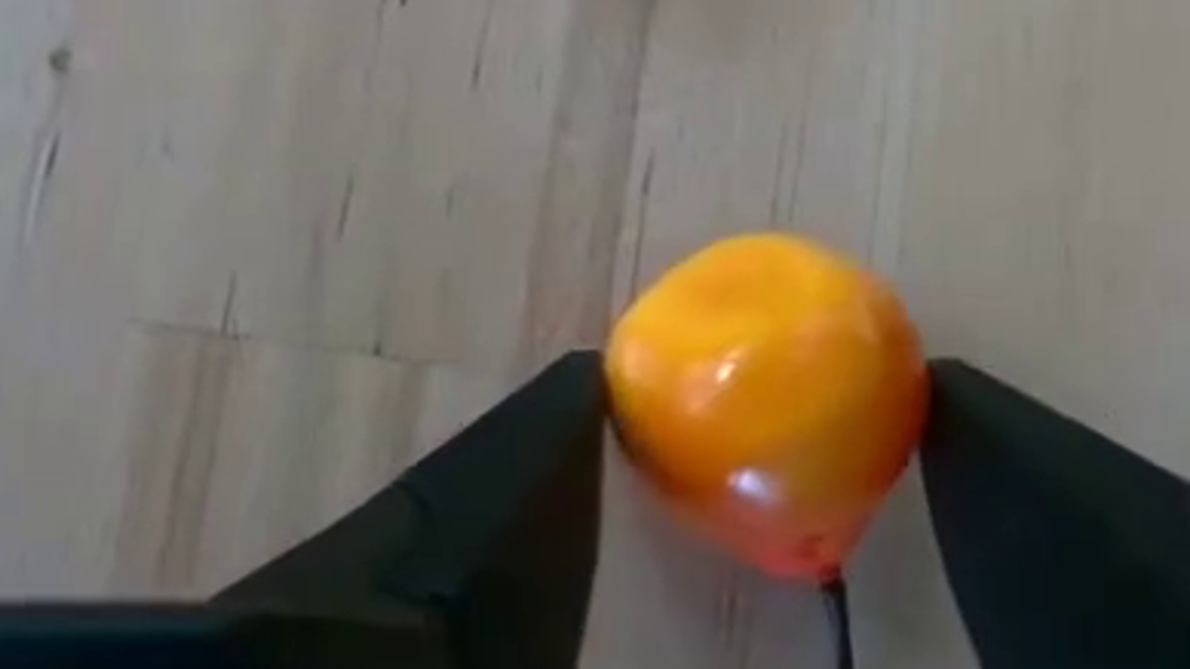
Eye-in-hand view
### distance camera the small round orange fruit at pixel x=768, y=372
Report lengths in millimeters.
91 millimeters.

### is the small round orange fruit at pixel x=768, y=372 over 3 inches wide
No

